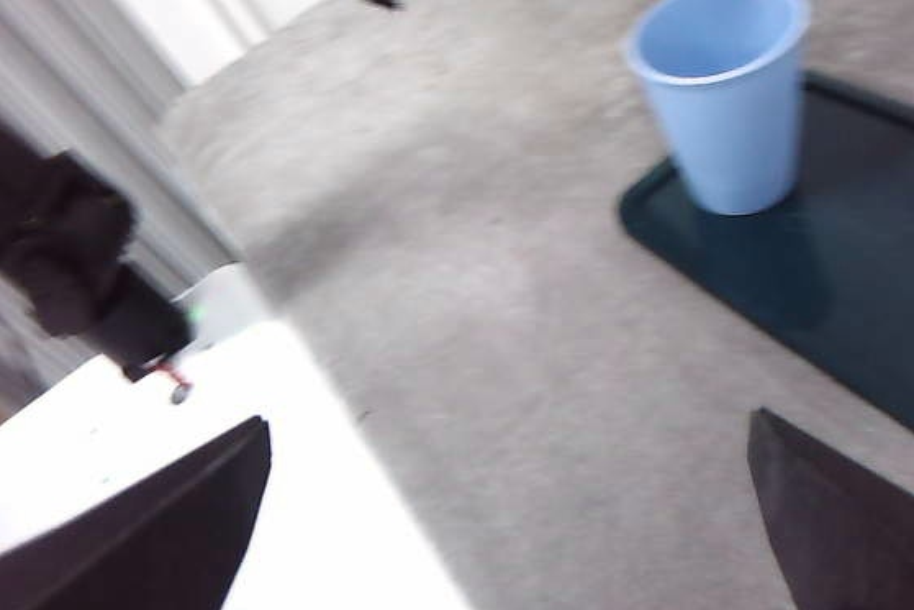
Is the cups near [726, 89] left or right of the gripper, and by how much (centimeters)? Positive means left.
-10.0
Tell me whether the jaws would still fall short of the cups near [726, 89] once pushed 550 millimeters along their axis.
no
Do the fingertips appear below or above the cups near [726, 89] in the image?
below
